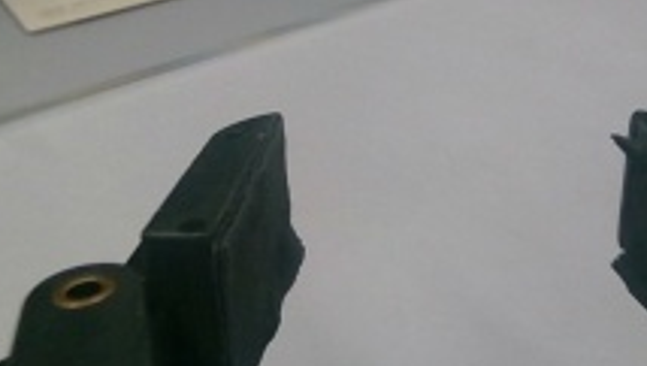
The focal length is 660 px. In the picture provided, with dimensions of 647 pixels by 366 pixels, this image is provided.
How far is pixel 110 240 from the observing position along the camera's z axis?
9.86 inches

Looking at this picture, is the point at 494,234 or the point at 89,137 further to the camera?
the point at 89,137

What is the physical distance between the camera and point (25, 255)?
0.245 meters

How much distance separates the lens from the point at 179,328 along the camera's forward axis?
7.2 centimetres

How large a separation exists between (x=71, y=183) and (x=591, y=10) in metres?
0.316

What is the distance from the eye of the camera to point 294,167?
281 mm

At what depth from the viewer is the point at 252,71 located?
335 millimetres

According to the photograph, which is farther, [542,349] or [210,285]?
[542,349]

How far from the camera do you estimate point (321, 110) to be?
31.0cm

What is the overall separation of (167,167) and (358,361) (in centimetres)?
11.7

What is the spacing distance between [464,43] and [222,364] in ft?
1.034

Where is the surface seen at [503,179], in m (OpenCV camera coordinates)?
(0.077, -0.001, 0.275)

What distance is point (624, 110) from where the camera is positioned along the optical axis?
31.4 cm

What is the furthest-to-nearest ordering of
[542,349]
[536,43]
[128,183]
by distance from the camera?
[536,43], [128,183], [542,349]

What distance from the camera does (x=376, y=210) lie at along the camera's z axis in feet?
0.860

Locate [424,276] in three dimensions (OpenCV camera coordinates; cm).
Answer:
(3.7, 3.3, 23.7)

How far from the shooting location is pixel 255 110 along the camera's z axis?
30.9 cm

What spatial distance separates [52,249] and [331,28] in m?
0.191

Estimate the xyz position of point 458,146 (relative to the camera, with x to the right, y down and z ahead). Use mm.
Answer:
(61, -16, 293)

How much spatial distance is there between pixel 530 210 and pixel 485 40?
0.452 feet

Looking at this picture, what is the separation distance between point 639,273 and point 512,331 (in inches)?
5.44

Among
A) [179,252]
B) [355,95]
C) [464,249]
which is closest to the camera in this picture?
[179,252]

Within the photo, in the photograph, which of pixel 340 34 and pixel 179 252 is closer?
pixel 179 252
